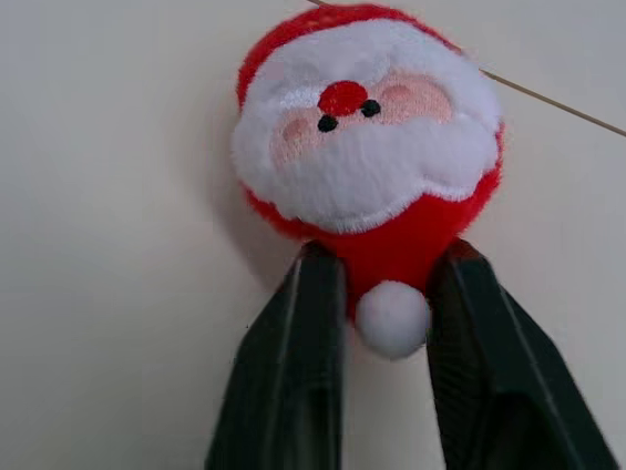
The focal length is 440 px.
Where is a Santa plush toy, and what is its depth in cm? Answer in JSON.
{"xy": [368, 140], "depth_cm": 8.0}
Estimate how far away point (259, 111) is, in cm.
9.4
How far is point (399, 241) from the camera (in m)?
0.08
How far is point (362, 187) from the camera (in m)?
0.08
